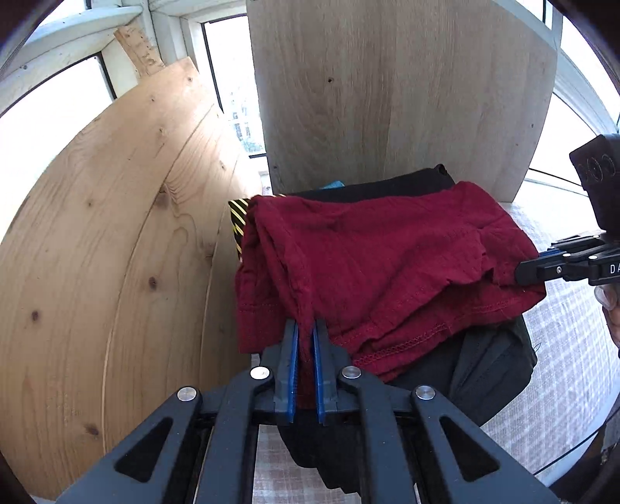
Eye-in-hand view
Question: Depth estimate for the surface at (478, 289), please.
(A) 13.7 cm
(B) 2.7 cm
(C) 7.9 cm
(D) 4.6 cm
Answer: A

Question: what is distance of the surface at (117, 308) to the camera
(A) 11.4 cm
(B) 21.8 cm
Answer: A

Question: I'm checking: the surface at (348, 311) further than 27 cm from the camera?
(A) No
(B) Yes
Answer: A

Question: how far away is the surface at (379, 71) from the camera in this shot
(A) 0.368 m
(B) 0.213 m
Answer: B

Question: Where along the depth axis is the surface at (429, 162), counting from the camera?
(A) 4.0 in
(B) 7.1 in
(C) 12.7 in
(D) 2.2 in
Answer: C

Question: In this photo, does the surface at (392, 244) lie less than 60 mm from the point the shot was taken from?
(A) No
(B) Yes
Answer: A

